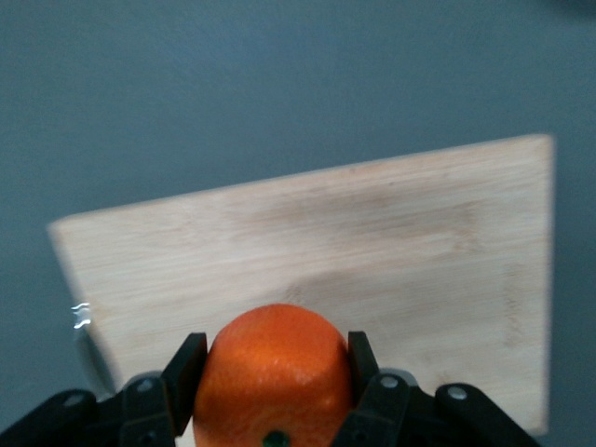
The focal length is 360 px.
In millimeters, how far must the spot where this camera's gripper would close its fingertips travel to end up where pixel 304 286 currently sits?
89

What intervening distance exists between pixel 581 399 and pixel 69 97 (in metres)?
0.446

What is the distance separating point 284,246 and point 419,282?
97 mm

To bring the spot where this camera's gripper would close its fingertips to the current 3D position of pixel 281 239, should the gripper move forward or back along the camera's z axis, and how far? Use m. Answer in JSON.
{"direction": "forward", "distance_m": 0.076}

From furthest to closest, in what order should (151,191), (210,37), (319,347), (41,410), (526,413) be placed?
(526,413), (151,191), (210,37), (319,347), (41,410)

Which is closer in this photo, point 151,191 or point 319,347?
point 319,347

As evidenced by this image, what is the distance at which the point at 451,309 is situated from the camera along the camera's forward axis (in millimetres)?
257

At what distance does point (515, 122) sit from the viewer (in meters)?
0.236

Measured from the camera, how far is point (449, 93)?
0.230 m

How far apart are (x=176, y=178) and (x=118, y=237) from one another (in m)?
0.054

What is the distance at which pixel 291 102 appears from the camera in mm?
231

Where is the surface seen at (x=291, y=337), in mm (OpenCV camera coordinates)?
(-3, 40, 131)

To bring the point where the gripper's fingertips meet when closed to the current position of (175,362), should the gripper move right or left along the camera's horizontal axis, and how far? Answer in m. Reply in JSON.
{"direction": "left", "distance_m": 0.035}

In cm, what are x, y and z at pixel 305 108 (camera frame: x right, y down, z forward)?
(0.3, -7.6, 23.2)

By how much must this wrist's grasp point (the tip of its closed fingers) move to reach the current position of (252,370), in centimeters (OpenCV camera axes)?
(-0.6, -1.5, -4.5)

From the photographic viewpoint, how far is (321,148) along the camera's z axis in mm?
239

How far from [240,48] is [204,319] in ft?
0.598

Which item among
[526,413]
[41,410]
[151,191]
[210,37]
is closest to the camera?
[41,410]

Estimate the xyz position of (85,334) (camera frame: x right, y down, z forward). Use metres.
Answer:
(-0.165, 0.082, 0.274)

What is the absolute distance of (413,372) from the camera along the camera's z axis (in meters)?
0.272

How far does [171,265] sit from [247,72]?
0.447 ft

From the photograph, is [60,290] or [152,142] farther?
[60,290]

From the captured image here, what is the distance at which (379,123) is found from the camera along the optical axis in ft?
0.770

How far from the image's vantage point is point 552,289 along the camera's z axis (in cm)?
26.9

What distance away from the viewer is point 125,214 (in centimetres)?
23.5

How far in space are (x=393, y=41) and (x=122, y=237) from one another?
0.705 ft

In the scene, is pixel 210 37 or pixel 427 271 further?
pixel 427 271
